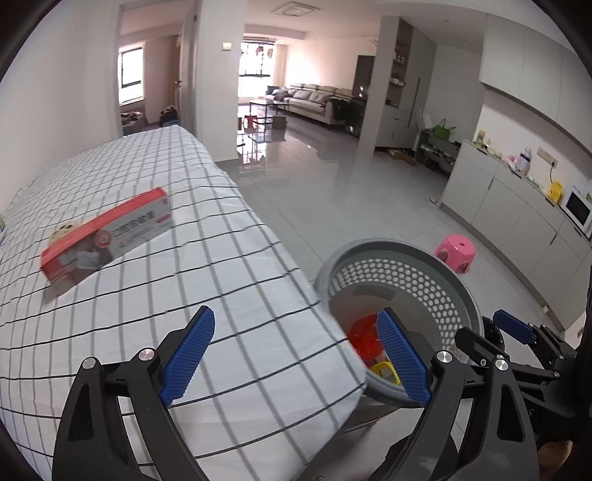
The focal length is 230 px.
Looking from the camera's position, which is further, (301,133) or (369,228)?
(301,133)

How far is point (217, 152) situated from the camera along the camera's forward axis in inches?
84.99

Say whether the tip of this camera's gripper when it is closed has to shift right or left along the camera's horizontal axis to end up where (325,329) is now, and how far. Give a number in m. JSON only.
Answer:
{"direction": "right", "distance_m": 0.028}

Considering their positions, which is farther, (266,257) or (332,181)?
(332,181)

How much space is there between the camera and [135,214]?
0.770 ft

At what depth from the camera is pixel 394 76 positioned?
2459mm

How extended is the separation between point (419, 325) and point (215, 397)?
38.2 centimetres

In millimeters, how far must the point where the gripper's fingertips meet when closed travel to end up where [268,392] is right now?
88

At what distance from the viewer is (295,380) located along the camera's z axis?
165 millimetres

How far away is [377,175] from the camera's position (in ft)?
8.376

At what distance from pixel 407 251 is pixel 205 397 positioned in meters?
0.362

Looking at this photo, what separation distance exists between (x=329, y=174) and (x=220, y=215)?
2.228m

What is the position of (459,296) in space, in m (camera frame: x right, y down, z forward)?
(0.272, 0.081, 0.301)

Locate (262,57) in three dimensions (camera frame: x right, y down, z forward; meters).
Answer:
(-0.977, -5.561, 4.872)

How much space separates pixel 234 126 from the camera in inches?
80.34

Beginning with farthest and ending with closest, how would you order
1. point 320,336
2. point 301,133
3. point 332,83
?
point 332,83
point 301,133
point 320,336

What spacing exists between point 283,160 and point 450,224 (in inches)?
78.75

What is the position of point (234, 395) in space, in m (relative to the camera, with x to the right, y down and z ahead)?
(-0.049, 0.118, 0.149)

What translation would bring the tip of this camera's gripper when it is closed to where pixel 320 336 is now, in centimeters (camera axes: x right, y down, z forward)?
(2.2, 4.8, 6.8)

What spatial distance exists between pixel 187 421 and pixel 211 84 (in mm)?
2333

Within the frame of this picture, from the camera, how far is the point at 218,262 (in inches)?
10.03

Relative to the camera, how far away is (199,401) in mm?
139

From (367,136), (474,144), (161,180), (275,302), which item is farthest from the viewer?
(367,136)

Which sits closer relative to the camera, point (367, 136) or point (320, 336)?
point (320, 336)

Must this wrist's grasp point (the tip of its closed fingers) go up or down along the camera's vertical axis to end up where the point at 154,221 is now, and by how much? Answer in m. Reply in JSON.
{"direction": "up", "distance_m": 0.070}

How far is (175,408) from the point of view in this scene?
0.423 feet

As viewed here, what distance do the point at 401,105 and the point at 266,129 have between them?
2397mm
